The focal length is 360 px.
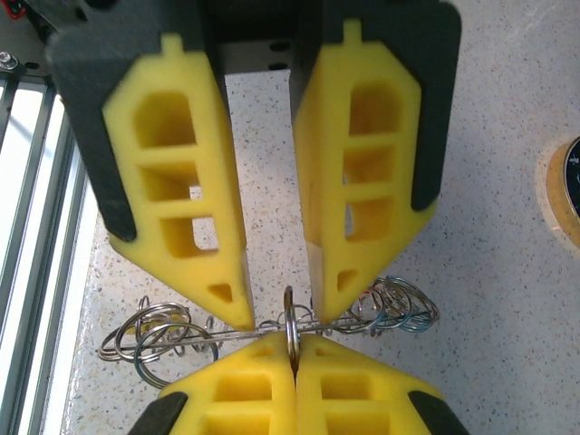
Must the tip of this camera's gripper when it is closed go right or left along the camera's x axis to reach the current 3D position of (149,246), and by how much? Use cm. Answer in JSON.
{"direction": "left", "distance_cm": 3.1}

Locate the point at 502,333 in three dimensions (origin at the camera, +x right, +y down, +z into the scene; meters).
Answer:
(0.197, 0.105, 0.328)

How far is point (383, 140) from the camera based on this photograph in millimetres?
71

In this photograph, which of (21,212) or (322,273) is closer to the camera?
(322,273)

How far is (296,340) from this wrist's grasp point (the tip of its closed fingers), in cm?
1.1

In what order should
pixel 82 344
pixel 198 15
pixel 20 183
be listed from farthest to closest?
pixel 20 183 → pixel 82 344 → pixel 198 15

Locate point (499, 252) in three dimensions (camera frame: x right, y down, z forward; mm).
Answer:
(208, 31, 352)

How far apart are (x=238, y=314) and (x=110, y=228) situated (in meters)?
0.033

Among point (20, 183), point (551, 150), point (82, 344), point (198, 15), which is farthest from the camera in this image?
point (551, 150)

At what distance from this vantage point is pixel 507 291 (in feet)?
1.120

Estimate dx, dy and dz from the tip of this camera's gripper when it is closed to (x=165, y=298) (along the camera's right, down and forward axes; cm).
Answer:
(-10.0, 2.6, 18.3)

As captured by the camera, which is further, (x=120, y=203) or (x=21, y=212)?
(x=21, y=212)

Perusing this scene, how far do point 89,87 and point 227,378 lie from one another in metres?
0.060

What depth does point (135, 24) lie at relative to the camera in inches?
2.38

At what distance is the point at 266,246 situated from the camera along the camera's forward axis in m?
0.304

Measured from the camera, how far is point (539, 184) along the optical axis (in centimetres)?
38.7

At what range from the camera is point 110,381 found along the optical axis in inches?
9.95

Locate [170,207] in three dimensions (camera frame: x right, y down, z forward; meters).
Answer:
(-0.024, -0.003, 0.071)

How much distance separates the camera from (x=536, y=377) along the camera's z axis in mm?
323

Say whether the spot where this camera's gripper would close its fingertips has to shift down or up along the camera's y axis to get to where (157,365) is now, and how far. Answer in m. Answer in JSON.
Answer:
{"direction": "down", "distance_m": 0.073}

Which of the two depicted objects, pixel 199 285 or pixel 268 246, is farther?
pixel 268 246

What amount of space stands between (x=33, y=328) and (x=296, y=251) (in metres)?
0.206

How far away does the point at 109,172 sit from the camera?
68 millimetres

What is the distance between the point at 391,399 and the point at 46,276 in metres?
0.289

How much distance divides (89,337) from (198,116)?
25.5 centimetres

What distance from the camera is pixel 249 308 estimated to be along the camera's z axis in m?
0.082

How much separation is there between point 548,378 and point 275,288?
26.8 centimetres
